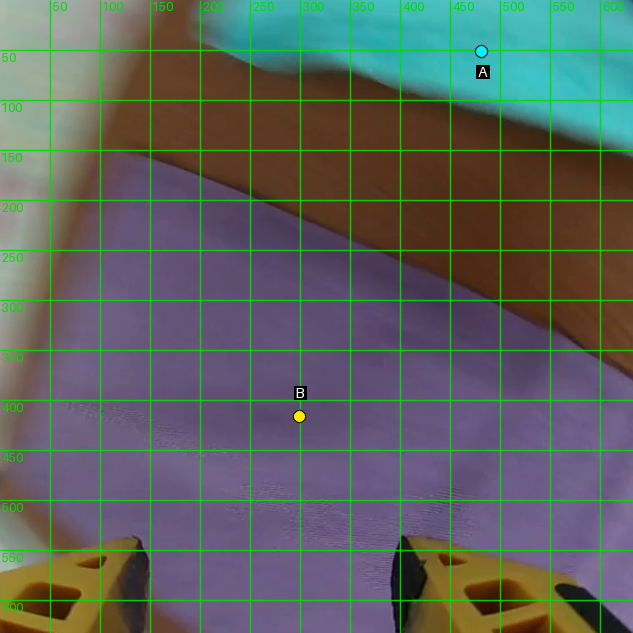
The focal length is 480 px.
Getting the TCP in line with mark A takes 78 mm to the right and 107 mm up.
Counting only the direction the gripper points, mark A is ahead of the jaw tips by 125 mm.
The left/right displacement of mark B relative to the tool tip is 7 mm to the right.
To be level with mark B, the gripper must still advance 104 mm.
